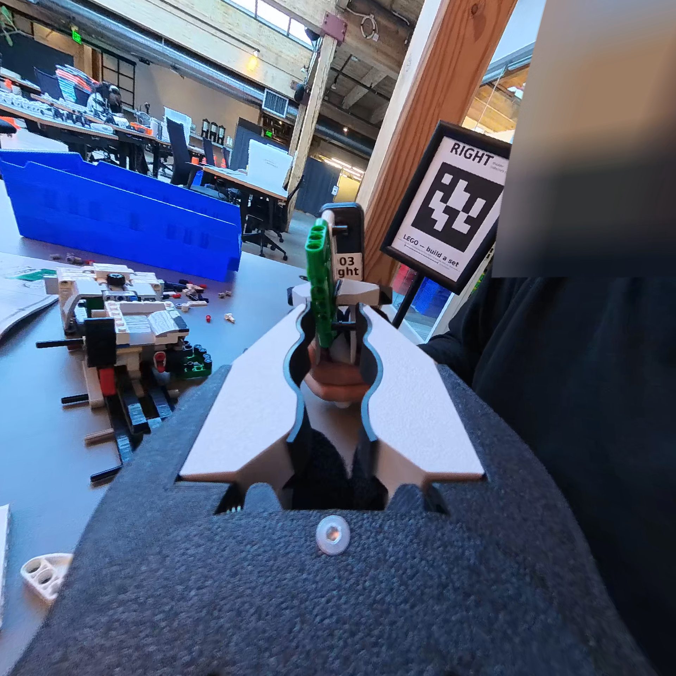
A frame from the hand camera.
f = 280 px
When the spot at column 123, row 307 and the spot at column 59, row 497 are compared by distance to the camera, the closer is the spot at column 59, row 497.
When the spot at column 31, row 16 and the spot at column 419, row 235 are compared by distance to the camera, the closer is the spot at column 419, row 235.
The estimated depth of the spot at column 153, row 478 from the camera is 6.2 centimeters.
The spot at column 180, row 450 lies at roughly 6.8 centimeters from the camera.
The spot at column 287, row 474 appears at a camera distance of 7.2 centimeters.
